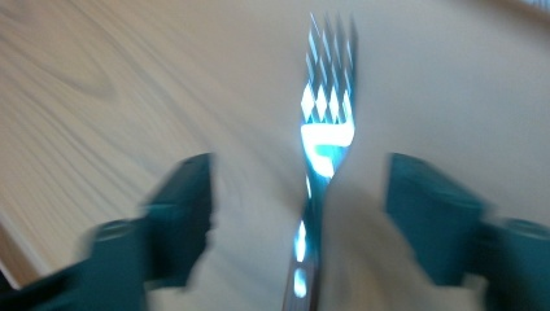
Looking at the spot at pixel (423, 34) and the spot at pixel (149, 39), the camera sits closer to the spot at pixel (423, 34).
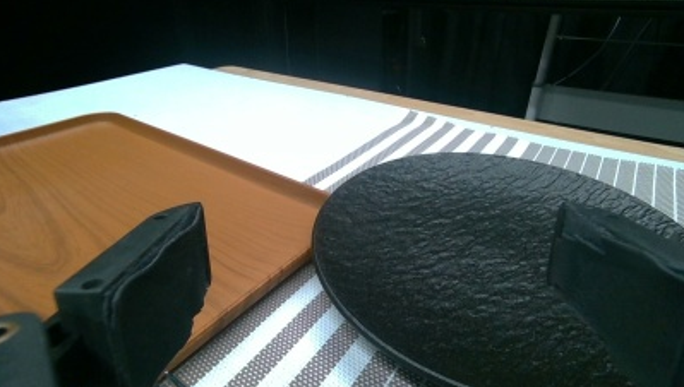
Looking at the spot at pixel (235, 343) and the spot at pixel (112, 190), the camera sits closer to the spot at pixel (235, 343).
